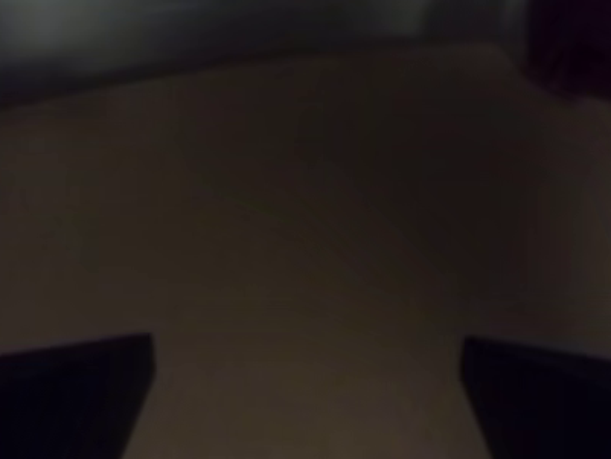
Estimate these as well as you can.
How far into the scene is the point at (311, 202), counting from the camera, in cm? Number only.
41.5
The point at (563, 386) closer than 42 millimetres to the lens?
Nope
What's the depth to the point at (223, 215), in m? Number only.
0.394
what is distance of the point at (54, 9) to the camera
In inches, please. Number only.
18.3
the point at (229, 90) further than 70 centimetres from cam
Nope
